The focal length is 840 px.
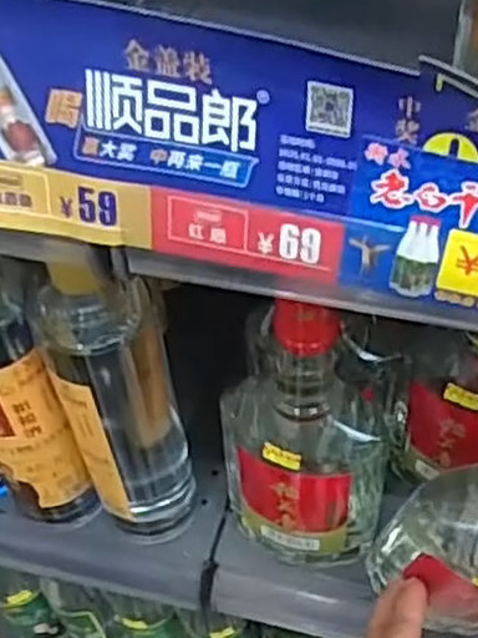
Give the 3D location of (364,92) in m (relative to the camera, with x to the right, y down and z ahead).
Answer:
(0.038, -0.066, 0.259)

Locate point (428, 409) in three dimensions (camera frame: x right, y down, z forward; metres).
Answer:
(0.121, 0.057, 0.527)

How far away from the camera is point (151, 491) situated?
1.797 feet

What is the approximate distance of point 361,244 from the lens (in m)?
0.285

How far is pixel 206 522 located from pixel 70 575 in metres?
0.115

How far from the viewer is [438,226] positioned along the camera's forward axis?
0.274 meters

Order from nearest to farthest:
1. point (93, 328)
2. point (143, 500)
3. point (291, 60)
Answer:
1. point (291, 60)
2. point (93, 328)
3. point (143, 500)

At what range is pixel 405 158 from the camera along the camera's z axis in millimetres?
267

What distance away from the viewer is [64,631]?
814 mm

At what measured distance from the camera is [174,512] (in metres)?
0.559

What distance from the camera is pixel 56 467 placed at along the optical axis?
532 mm

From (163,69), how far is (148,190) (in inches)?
1.60

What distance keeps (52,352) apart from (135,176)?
0.181 metres

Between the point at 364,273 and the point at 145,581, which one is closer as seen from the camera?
the point at 364,273

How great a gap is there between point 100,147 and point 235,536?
0.351 meters

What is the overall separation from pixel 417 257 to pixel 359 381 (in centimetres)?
26.3

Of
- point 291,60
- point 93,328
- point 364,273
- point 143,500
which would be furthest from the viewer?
point 143,500

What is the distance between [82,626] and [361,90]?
26.38 inches

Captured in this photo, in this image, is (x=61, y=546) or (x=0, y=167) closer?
(x=0, y=167)

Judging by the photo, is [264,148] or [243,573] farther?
[243,573]

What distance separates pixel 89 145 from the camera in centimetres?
29.7

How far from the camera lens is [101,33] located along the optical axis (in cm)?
27.9

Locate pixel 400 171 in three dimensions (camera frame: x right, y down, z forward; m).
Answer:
(0.051, -0.046, 0.269)
